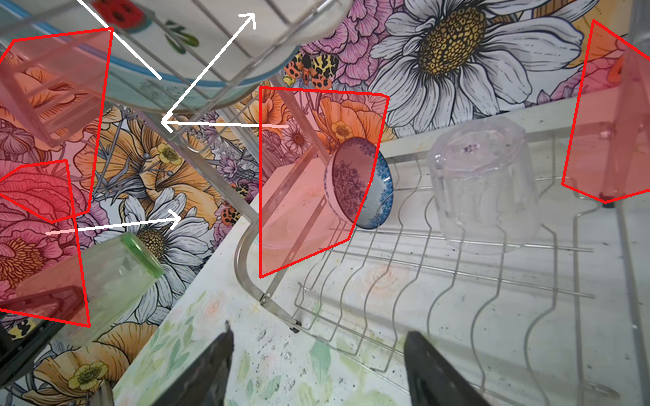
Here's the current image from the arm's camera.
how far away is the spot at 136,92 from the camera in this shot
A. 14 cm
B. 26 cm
A. 14 cm
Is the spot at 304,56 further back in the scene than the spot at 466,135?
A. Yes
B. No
A. Yes
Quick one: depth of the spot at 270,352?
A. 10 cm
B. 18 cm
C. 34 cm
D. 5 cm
C. 34 cm
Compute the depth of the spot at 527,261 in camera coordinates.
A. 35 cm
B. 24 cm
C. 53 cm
B. 24 cm
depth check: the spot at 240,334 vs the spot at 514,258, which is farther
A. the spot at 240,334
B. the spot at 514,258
A. the spot at 240,334
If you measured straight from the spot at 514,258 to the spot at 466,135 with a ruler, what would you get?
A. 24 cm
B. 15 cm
B. 15 cm
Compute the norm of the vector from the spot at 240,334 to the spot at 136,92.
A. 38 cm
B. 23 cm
A. 38 cm
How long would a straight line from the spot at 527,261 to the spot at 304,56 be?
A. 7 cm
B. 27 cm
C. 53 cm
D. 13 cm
C. 53 cm
